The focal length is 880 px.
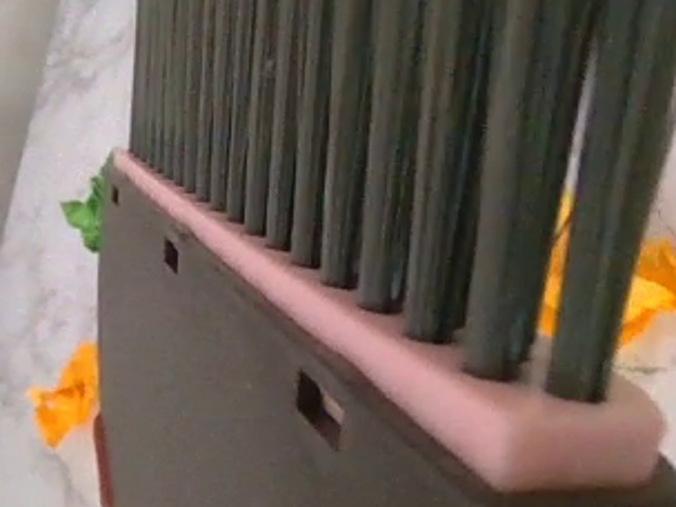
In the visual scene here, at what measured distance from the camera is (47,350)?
1.785ft

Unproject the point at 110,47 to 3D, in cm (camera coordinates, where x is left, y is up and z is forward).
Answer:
(15.4, 13.8, 59.4)

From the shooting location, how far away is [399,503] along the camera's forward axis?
0.05 metres

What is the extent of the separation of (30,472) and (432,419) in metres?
0.52

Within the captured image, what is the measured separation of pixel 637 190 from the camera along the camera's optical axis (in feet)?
0.15

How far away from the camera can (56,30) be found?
704 millimetres

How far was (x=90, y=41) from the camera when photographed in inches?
24.69

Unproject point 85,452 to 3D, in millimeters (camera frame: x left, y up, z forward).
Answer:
(138, -109, 462)

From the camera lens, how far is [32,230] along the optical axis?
0.63 meters

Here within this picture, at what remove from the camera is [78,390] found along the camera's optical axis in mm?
456

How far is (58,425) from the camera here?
0.46 metres

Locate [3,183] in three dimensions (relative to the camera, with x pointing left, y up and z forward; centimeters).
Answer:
(28.5, 5.9, 73.0)

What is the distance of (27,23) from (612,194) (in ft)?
2.55

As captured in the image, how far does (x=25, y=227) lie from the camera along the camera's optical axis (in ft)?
2.09

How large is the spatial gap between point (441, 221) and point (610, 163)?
0.039 feet
